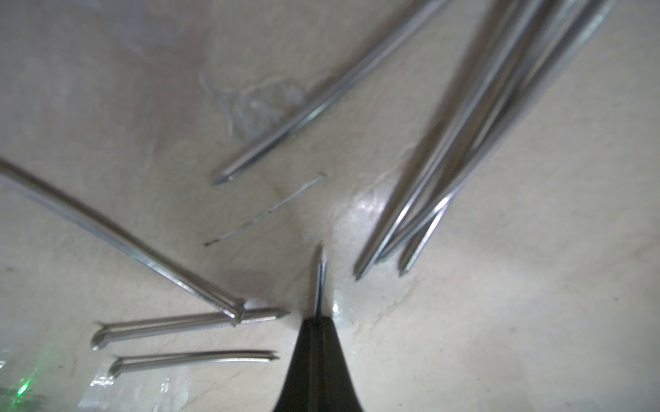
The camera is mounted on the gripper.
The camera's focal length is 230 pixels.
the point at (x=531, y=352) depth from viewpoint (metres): 0.118
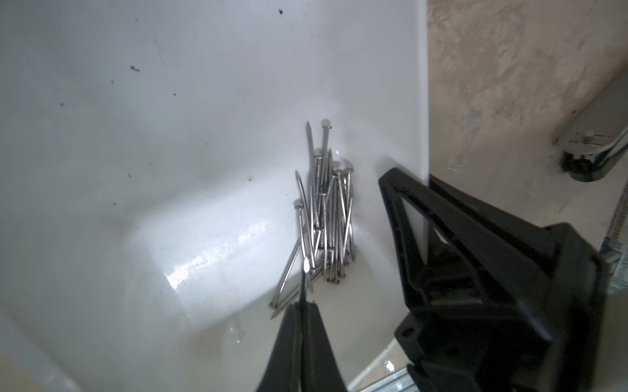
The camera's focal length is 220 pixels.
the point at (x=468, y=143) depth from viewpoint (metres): 0.208
